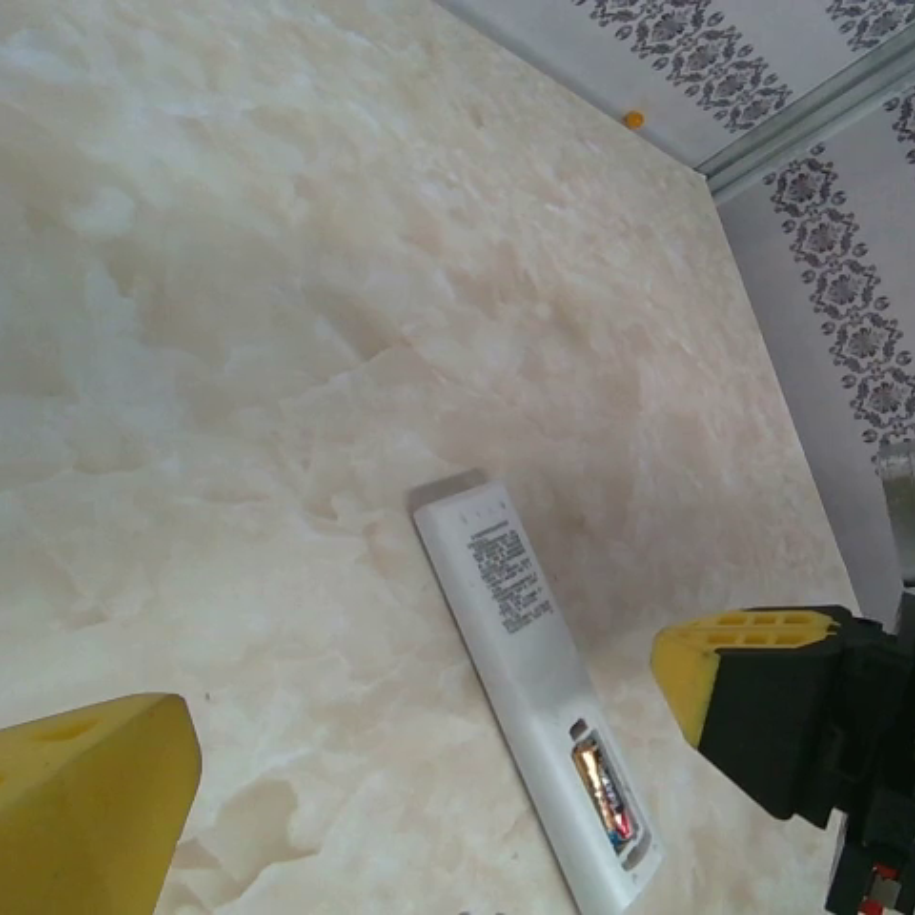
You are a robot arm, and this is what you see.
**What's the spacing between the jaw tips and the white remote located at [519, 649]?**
Roughly 21.1 cm.

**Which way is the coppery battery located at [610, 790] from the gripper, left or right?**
Right.

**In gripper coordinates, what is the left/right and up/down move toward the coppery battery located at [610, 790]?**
Right by 1.8 cm, down by 18.6 cm.

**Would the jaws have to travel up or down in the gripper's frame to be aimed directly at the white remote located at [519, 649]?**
Down.

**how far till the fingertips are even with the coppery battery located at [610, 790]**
Roughly 15.0 cm.

